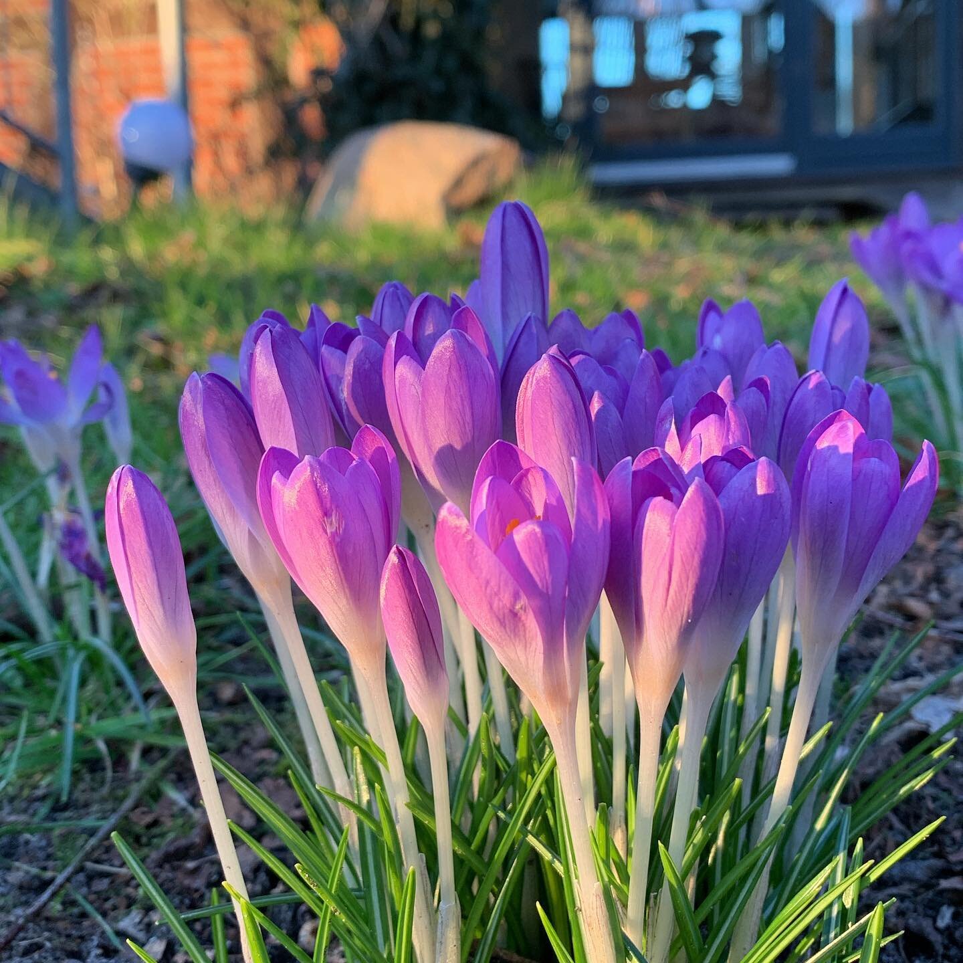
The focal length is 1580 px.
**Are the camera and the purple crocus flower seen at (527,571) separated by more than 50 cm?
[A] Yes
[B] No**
B

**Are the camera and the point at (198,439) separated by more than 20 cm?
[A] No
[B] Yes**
B

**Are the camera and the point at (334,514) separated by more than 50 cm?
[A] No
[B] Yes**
A

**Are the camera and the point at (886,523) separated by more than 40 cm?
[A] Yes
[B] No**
B

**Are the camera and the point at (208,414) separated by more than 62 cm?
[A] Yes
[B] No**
B

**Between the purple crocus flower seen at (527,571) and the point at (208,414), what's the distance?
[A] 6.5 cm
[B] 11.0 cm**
A

